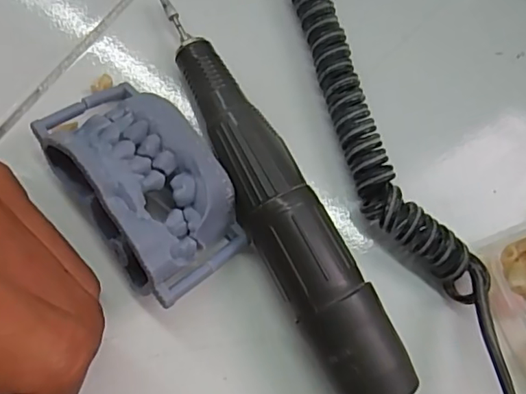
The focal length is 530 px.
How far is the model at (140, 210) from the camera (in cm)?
19.2
